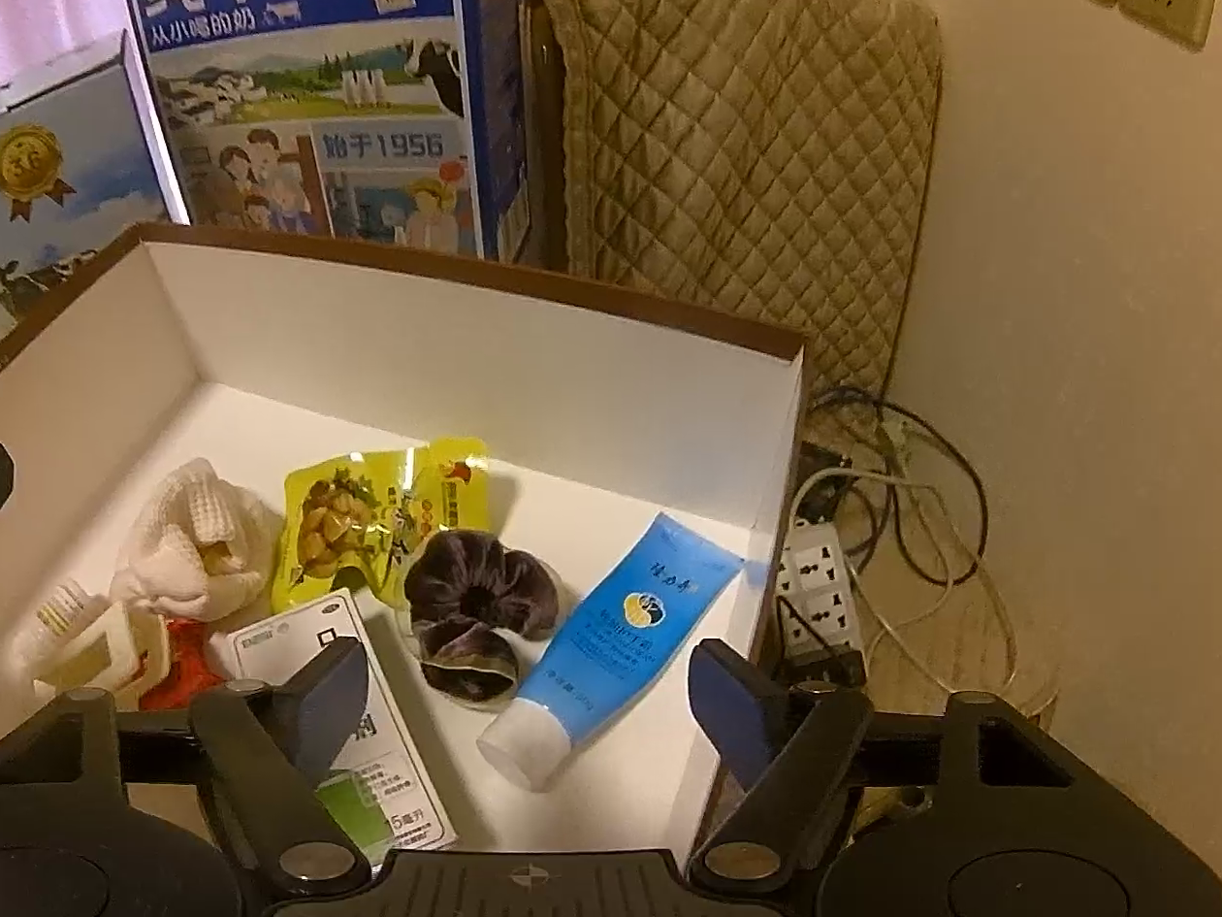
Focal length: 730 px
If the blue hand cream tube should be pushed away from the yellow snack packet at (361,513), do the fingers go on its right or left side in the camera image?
Left.
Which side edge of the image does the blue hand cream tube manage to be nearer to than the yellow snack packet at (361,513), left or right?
Right.
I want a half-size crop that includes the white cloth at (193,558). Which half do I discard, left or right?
Right.
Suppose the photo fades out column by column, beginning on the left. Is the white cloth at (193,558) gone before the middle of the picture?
Yes.
